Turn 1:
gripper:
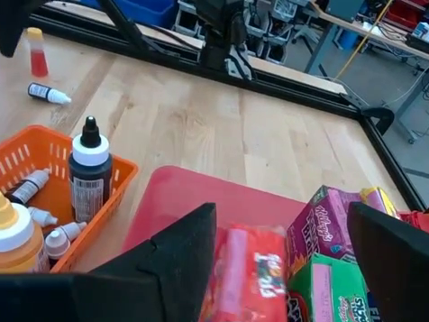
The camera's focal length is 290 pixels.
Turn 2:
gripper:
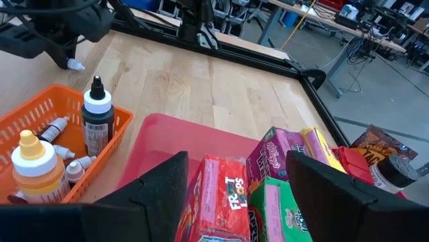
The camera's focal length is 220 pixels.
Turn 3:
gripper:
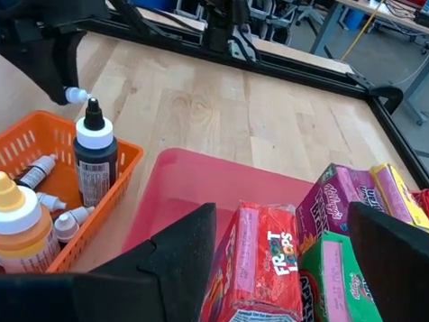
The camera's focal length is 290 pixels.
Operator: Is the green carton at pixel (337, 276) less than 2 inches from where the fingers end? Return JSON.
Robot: {"estimate": false}
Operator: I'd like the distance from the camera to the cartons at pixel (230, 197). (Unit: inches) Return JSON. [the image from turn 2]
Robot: {"estimate_in": 6.9}
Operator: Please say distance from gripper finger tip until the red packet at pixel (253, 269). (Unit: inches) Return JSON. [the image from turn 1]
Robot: {"estimate_in": 3.4}
